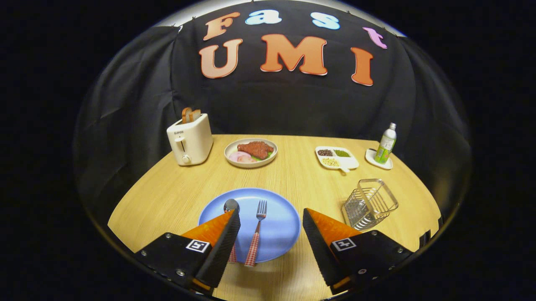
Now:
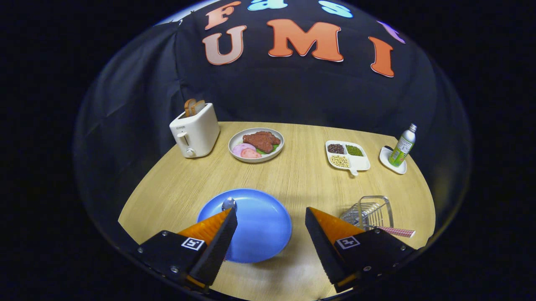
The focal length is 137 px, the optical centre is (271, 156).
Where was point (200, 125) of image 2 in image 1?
[197, 132]
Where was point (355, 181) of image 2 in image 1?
[347, 177]
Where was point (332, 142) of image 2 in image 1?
[321, 148]
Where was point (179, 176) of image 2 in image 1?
[175, 182]
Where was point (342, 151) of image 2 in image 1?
[331, 154]
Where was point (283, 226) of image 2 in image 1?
[290, 223]
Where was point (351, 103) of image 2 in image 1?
[335, 113]
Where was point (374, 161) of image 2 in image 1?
[361, 161]
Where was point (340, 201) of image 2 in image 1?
[338, 195]
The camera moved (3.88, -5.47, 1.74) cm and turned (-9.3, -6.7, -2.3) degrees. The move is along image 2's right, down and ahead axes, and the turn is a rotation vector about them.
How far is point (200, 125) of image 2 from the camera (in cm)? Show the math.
Match in image 1: (197, 132)
Lens distortion: too large to triangulate
Depth by eye ≈ 39.7 cm
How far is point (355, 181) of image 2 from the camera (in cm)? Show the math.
Match in image 1: (347, 177)
Lens distortion: too large to triangulate
Depth by eye ≈ 35.0 cm
